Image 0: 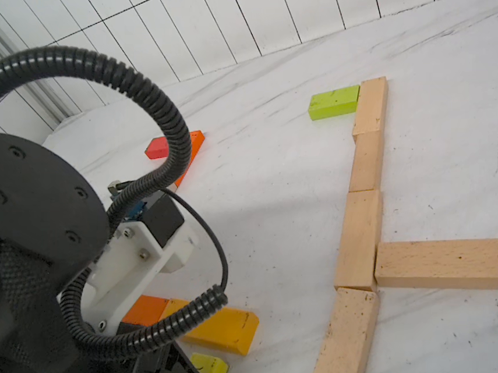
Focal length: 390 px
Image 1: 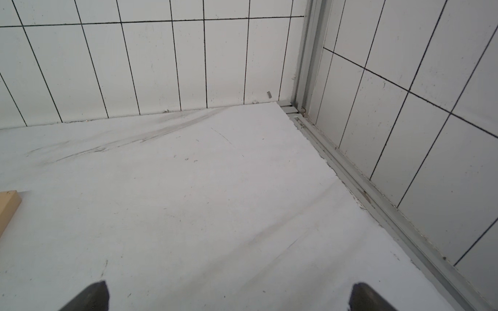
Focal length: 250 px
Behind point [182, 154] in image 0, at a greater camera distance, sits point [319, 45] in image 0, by 42.7 centimetres.
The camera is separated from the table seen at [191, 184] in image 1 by 29.7 centimetres.
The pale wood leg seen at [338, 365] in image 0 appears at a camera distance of 25.0 centimetres.
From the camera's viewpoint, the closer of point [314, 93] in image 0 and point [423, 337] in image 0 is point [423, 337] in image 0.
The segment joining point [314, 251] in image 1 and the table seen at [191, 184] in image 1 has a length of 15.5 centimetres.
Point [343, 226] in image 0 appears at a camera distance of 32.2 centimetres.
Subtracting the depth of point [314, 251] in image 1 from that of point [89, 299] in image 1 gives -16.0 centimetres.
